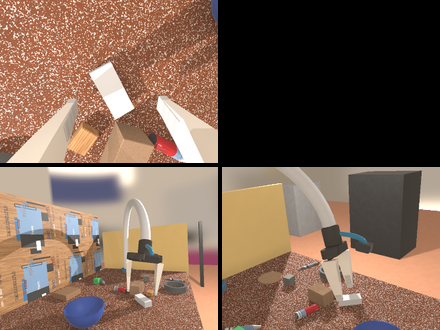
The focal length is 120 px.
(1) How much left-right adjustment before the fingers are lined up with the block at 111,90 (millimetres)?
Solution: 6 left
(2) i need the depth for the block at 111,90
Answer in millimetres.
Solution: 149
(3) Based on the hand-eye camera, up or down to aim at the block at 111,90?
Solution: up
